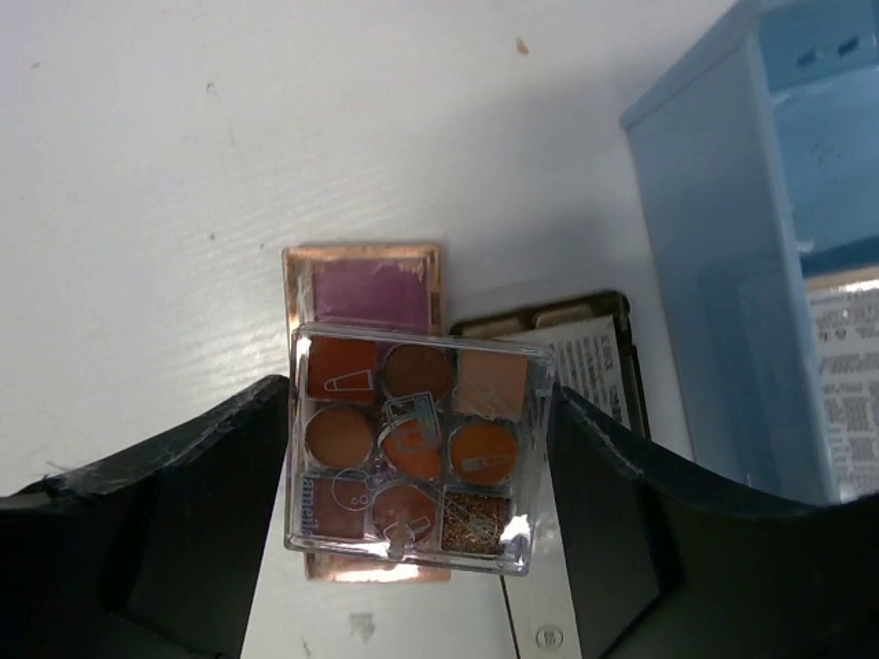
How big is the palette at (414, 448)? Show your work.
Actual size ~ 6.3 cm
Endpoints: (292, 436), (545, 462)
Size in the image = sqrt((545 - 292)**2 + (462 - 436)**2) = 254 px
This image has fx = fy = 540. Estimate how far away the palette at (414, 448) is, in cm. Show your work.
Distance = focal length * actual size / size in the image = 540 * 6.3 / 254 = 13.4 cm
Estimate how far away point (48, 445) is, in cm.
17.8
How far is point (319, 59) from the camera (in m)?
0.155
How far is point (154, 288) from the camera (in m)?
0.168
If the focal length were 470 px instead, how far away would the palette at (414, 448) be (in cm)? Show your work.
Distance = focal length * actual size / size in the image = 470 * 6.3 / 254 = 11.7 cm
